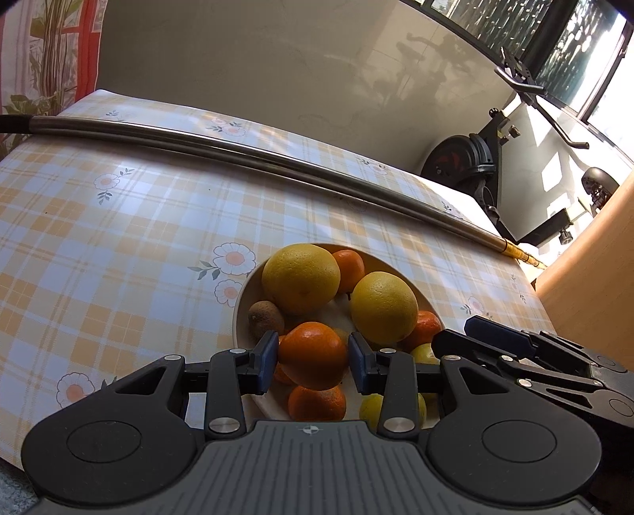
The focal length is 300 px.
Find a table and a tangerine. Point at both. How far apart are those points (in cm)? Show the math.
Table: pixel (99, 237), depth ≈ 21.7 cm
Tangerine: pixel (312, 354), depth ≈ 13.1 cm
Offset in the image plane ≈ 20.4 cm
Depth offset = 21.7 - 13.1 = 8.6 cm
Distance = sqrt(offset in the image plane^2 + depth offset^2) = sqrt(20.4^2 + 8.6^2) = 22.1 cm
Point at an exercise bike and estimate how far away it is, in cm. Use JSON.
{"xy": [475, 158], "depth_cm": 111.3}
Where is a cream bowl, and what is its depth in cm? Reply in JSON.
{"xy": [239, 305], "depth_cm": 20.1}
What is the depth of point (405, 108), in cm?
133.8
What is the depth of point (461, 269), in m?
0.403
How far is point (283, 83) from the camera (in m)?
1.223
